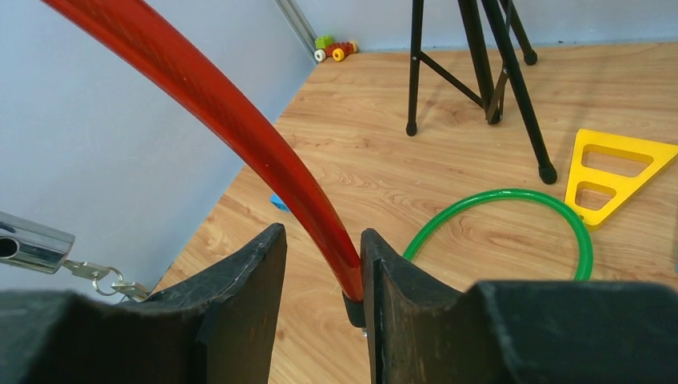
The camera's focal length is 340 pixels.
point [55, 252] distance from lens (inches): 7.5
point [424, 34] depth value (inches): 27.2
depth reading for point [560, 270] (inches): 14.5
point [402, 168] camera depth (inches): 21.8
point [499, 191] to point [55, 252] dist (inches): 17.7
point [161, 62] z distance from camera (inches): 2.7
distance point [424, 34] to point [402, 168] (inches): 12.6
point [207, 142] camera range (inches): 30.4
